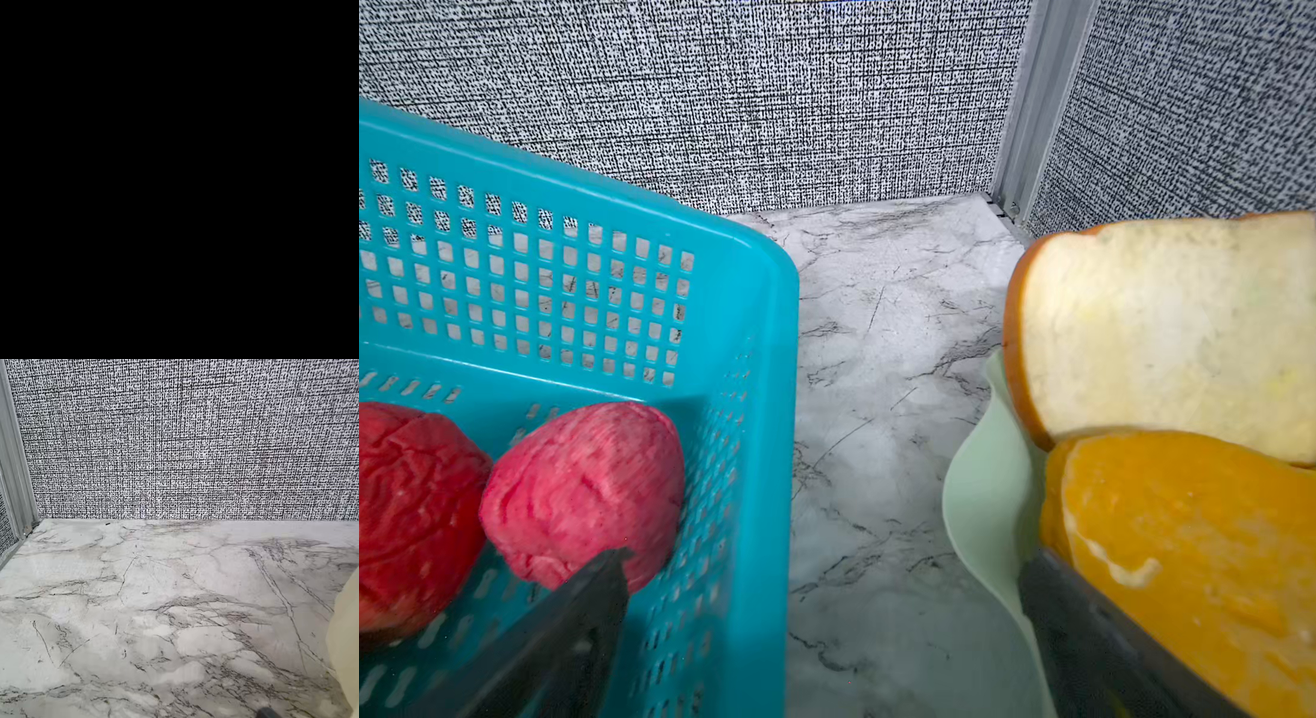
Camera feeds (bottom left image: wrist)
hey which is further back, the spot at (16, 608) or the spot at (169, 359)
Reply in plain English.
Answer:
My answer is the spot at (169, 359).
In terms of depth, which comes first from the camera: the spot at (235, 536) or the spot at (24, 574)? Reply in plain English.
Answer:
The spot at (24, 574) is nearer the lens.
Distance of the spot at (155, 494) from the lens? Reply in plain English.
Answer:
Around 49.4 cm.
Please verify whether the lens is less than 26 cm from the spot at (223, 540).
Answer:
No
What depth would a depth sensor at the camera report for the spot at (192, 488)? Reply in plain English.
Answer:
49.5 cm from the camera.
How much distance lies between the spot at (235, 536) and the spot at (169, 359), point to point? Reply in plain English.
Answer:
Just about 24.7 cm.
